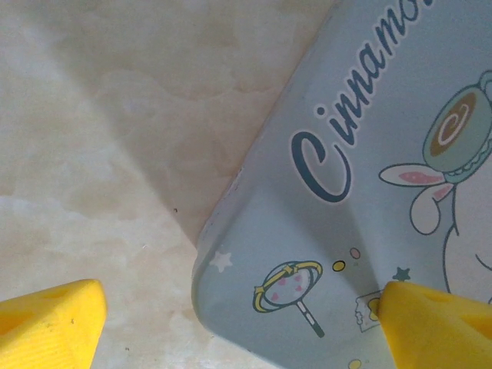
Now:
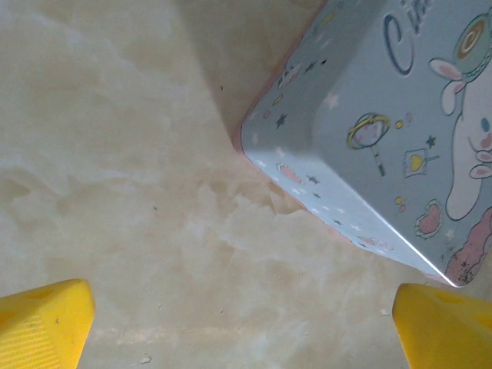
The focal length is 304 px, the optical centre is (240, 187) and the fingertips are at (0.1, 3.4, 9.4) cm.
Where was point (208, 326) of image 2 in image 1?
out of view
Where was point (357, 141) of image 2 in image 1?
[271, 302]
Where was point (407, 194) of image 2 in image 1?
[368, 353]
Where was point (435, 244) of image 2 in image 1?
out of view
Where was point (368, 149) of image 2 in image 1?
[291, 308]
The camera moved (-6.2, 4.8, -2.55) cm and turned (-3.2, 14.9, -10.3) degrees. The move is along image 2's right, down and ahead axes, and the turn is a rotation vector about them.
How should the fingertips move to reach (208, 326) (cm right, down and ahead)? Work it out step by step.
Same point in image 1: out of view, so can't triangulate
Depth ≈ 17.6 cm
Right of the camera = (x - centre x) * depth / focal length = (208 - 240) * 17.6 / 304 = -1.9 cm
Down from the camera = (y - centre y) * depth / focal length = (326 - 187) * 17.6 / 304 = 8.0 cm
Offset = (right, down, depth) - fingertips = (-1.9, 8.0, 17.6) - (0.1, 3.4, 9.4) = (-2.0, 4.6, 8.2) cm
Would the fingertips close on that exact spot? no
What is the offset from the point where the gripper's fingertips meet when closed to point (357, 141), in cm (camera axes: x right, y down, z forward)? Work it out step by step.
Same point in image 1: (271, 302)
Lens distortion: small
With the camera's turn undone = (271, 302) rotated by (3.2, -14.9, 10.3) degrees = (172, 281)
Shift in x = 172 - 357 = -185 px
Pixels from centre = 172 - 240 = -68 px
Depth = (focal length * move right - pixels from centre * move ahead) / shift = (304 * (-6.2) - (-68) * (-2.55)) / (-185) = (-1884.8 - 173.4) / (-185) = -2058.2 / (-185) = 11.1 cm
Right of the camera = (x - centre x) * depth / focal length = (357 - 240) * 11.1 / 304 = 4.3 cm
Down from the camera = (y - centre y) * depth / focal length = (141 - 187) * 11.1 / 304 = -1.7 cm
Offset = (right, down, depth) - fingertips = (4.3, -1.7, 11.1) - (0.1, 3.4, 9.4) = (4.2, -5.1, 1.7) cm
Would the fingertips close on that exact spot? no
